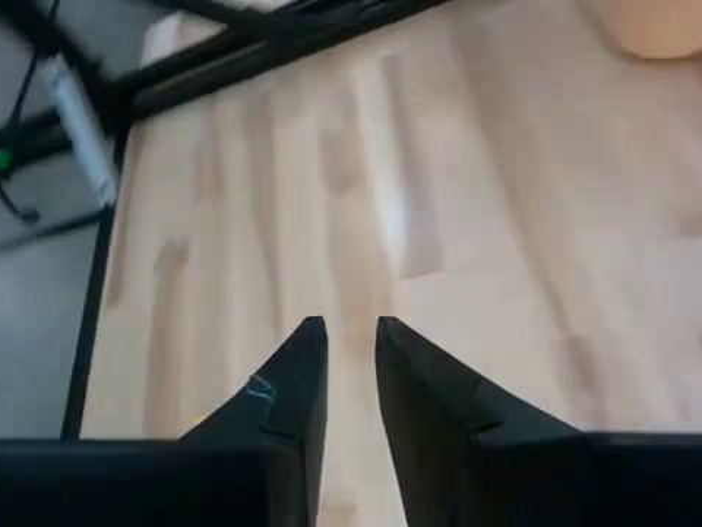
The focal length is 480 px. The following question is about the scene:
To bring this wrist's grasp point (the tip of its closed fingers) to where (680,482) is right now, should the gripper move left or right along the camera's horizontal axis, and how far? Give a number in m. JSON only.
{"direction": "right", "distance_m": 0.023}

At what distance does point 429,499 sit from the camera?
7.4 cm

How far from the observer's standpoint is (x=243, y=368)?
14.17 inches

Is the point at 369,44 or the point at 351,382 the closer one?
the point at 351,382

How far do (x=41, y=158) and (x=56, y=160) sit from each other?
0.114 feet

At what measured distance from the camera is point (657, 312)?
291 mm

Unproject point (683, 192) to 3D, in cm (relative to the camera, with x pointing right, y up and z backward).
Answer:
(21.1, 4.5, -31.7)

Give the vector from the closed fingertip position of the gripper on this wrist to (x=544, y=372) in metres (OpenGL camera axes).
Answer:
(0.113, -0.048, -0.185)

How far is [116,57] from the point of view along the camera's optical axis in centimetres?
53.3

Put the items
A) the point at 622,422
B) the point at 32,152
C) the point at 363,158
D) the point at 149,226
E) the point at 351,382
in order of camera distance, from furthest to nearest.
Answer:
the point at 32,152 > the point at 149,226 > the point at 363,158 > the point at 351,382 > the point at 622,422

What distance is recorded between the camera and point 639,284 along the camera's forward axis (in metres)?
0.301

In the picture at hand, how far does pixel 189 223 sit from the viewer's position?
45.0 cm

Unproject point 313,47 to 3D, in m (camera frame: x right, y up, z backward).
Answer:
(-0.040, 0.227, -0.496)

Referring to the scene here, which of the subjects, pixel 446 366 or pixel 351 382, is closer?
pixel 446 366

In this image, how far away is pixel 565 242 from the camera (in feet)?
1.071

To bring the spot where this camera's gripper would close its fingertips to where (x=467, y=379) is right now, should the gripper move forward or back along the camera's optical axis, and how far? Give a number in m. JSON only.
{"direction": "back", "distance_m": 0.034}

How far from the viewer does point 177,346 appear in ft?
1.276

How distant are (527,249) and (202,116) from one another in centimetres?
37.4

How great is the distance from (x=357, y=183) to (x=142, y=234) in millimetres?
226

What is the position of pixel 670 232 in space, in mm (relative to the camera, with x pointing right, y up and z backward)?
(198, 20, -309)

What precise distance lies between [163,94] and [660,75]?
1.575 feet

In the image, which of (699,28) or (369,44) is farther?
(369,44)

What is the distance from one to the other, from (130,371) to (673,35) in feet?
1.577

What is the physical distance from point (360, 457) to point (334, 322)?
9.5 centimetres

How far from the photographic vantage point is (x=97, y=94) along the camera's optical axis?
514 mm

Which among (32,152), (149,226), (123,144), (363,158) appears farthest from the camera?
(32,152)

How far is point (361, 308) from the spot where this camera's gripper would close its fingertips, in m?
0.243
